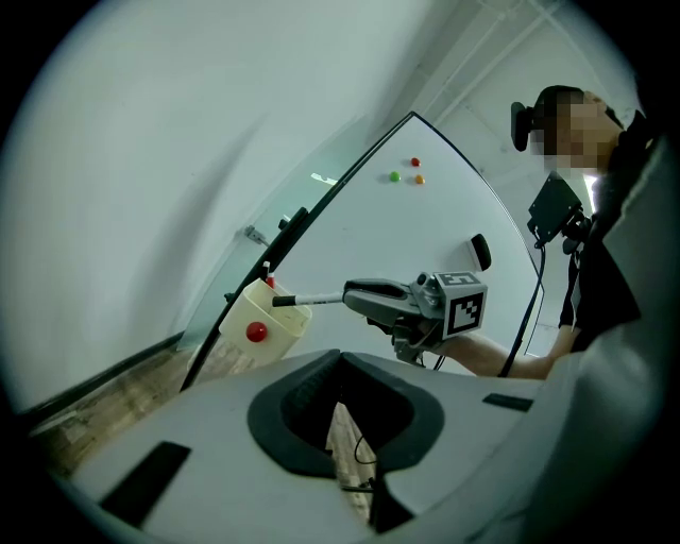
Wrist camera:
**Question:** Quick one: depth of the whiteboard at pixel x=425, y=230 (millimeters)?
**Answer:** 382

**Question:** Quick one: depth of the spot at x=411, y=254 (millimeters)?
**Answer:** 373

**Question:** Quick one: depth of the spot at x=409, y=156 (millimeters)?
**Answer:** 386

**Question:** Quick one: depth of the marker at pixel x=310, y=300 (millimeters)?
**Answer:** 230

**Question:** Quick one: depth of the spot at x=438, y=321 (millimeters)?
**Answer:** 171

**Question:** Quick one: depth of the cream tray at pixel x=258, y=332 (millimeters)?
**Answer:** 207

